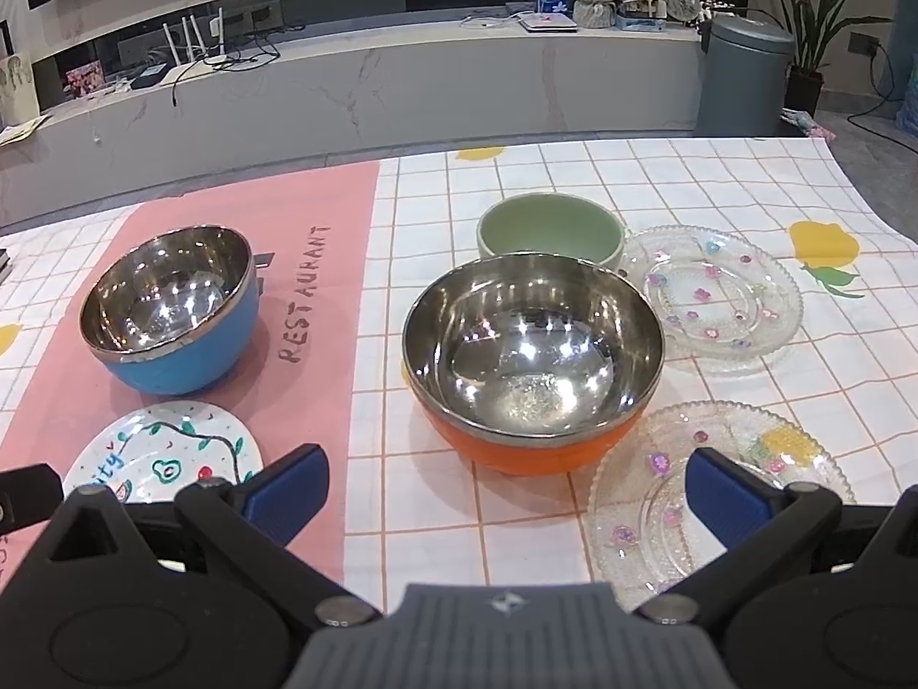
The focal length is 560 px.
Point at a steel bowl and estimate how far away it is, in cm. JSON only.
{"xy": [170, 316], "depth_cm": 33.1}
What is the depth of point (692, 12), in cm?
152.1
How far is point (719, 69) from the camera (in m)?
1.366
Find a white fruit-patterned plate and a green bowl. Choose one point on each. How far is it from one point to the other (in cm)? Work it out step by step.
White fruit-patterned plate: pixel (149, 453), depth: about 28.5 cm
Green bowl: pixel (569, 226), depth: about 40.5 cm
Offset in the image plane: about 30.8 cm
Depth offset = 40.5 - 28.5 = 12.0 cm
Total distance = sqrt(offset in the image plane^2 + depth offset^2) = sqrt(30.8^2 + 12.0^2) = 33.1 cm
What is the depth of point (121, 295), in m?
0.319
